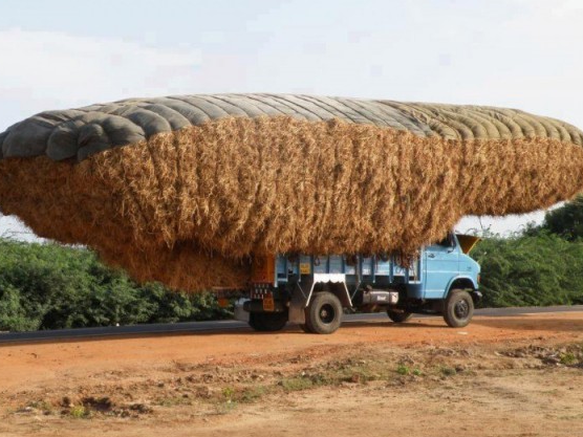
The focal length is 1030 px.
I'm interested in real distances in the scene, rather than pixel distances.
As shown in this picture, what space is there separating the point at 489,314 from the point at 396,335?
782 cm

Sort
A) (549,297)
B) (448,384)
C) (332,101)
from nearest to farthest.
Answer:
(448,384) < (332,101) < (549,297)

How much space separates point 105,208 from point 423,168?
21.4ft

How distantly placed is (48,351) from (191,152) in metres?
4.11

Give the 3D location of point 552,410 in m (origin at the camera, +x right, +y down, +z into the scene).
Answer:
(3.04, 2.24, 11.98)

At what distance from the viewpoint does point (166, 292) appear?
2546cm

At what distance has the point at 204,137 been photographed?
56.9 ft

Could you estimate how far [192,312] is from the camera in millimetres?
25991

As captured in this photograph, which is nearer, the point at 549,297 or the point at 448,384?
the point at 448,384

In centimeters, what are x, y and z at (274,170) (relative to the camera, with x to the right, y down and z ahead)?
(-30, -84, 1802)

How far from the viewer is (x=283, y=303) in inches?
785

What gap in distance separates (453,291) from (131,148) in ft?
27.6

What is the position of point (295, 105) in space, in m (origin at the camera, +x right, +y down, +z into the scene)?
(0.07, -2.10, 19.13)

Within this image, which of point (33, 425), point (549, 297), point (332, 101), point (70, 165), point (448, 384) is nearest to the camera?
point (33, 425)

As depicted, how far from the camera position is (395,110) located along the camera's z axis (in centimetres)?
2091

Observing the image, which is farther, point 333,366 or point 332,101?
point 332,101

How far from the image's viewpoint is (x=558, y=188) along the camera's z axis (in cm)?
2255

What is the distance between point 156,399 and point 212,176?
5.48m

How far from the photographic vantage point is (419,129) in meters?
20.4

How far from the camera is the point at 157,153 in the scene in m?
16.9

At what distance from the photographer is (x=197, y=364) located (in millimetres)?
15862

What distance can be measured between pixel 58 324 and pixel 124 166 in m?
8.97

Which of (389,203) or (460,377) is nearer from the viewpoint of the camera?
(460,377)
